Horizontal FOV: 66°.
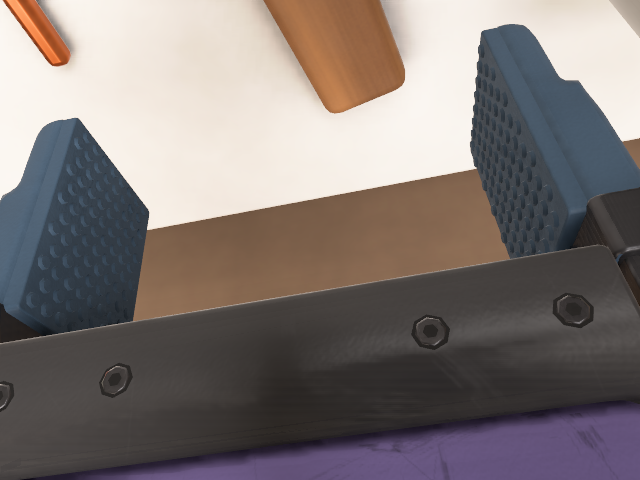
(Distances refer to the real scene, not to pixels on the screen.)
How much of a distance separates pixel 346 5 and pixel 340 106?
0.071m

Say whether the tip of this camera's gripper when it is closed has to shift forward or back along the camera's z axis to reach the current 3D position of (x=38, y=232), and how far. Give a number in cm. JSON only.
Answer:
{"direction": "back", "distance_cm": 3.1}

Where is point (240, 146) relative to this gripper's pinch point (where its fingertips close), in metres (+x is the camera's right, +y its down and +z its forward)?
(-0.056, -0.048, 0.268)

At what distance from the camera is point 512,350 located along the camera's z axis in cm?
6.0

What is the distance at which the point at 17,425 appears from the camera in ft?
0.218

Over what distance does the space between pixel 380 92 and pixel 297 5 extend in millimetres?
82

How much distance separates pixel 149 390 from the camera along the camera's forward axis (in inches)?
2.59

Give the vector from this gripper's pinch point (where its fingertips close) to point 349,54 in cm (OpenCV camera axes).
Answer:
(2.6, -8.7, 17.4)

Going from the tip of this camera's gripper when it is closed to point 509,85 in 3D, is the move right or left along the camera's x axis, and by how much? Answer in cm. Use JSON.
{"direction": "right", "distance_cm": 4.5}

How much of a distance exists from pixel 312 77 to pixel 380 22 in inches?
2.11

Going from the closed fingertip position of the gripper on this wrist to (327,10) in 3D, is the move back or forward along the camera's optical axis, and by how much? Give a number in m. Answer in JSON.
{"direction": "forward", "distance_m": 0.150}

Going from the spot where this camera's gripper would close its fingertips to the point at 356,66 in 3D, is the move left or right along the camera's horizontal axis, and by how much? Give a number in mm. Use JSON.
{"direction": "right", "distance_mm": 31}

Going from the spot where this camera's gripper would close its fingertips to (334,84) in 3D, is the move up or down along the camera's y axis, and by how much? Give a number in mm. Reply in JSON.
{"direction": "up", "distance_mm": 74}

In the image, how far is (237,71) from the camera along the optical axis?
34.0 cm

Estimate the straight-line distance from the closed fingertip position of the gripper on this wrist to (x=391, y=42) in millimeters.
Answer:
206

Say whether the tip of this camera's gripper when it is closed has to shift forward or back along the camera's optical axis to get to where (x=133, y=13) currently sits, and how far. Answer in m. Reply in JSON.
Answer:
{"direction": "forward", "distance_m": 0.173}

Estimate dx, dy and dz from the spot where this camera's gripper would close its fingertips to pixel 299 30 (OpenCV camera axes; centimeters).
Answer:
(-0.4, -9.5, 15.9)

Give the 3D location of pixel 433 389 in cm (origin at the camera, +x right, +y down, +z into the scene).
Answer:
(1.4, 1.8, 5.9)

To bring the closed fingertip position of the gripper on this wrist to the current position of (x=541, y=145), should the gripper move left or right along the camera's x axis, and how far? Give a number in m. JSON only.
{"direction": "right", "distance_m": 0.047}

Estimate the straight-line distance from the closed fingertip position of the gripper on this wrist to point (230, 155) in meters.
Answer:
0.286
